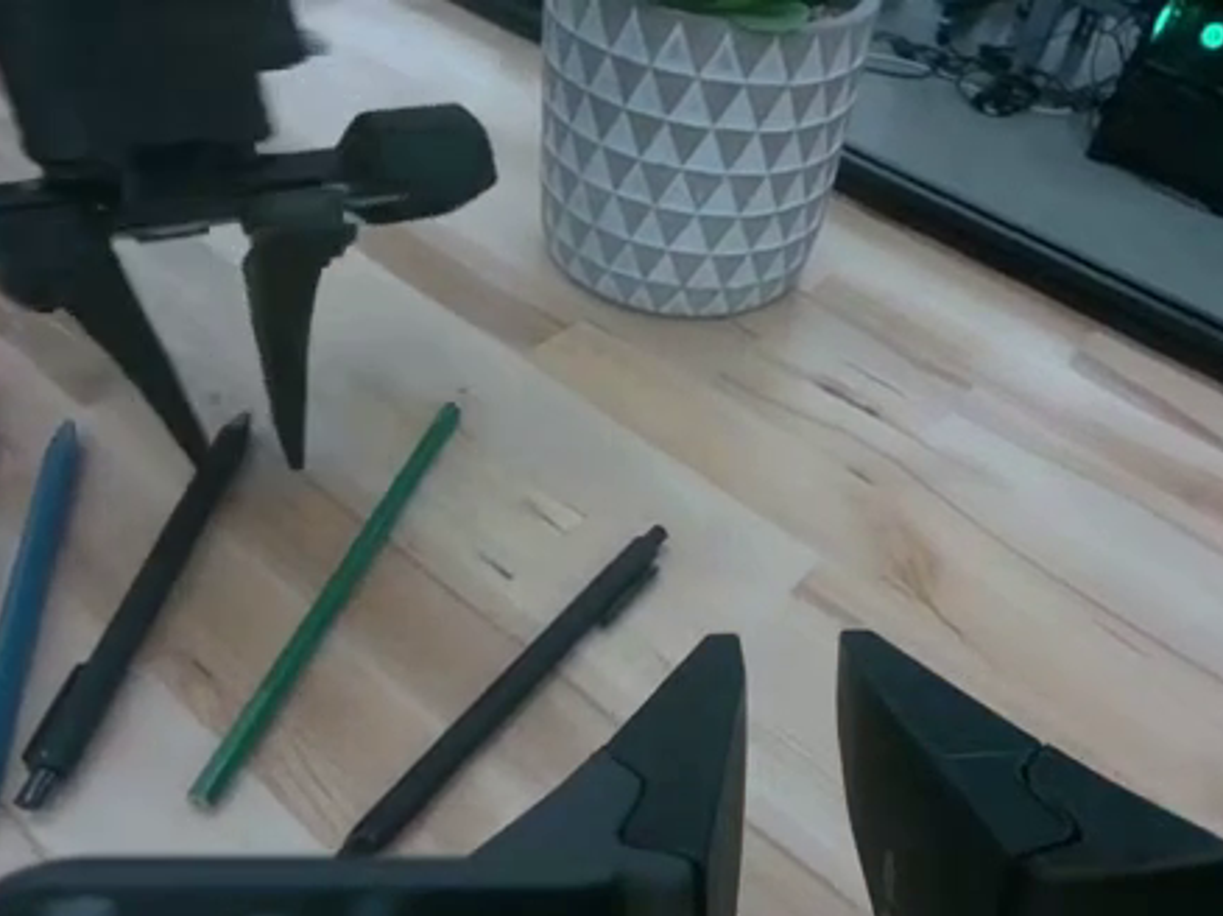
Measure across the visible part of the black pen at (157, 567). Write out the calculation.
True span ≈ 14.4 cm
Edge pixels: (22, 808), (244, 413)
Span in pixels = √((244 - 22)² + (808 - 413)²) = 453 px
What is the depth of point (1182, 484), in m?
0.380
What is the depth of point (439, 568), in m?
0.299
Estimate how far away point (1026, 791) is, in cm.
6.6
